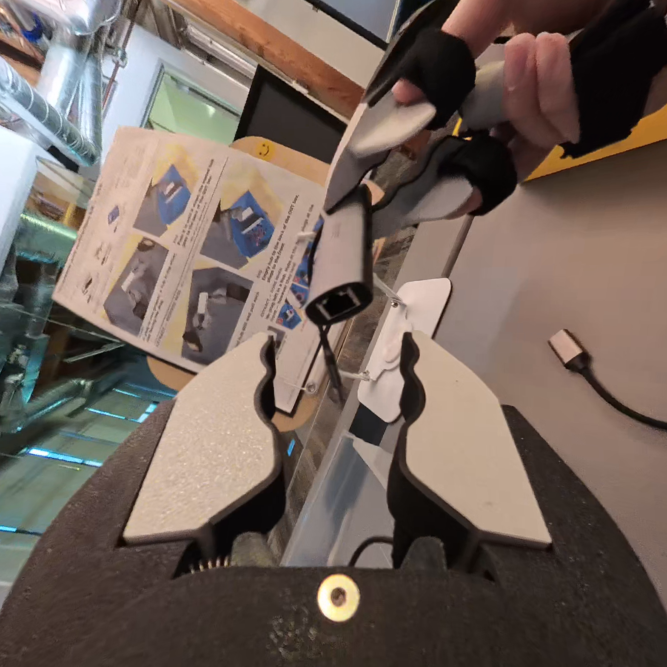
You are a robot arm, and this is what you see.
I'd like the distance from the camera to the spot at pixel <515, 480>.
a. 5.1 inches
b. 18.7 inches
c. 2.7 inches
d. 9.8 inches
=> c. 2.7 inches
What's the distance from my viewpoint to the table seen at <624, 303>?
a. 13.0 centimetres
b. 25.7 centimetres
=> b. 25.7 centimetres
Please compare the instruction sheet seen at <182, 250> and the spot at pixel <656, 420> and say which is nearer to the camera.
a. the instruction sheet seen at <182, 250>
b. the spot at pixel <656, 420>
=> b. the spot at pixel <656, 420>
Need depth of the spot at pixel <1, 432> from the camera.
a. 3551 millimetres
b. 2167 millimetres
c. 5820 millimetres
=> a. 3551 millimetres
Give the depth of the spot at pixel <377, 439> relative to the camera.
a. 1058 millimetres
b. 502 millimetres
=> b. 502 millimetres
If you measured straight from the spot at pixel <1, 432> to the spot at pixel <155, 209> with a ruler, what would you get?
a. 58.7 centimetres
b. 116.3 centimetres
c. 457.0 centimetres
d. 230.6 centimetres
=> c. 457.0 centimetres
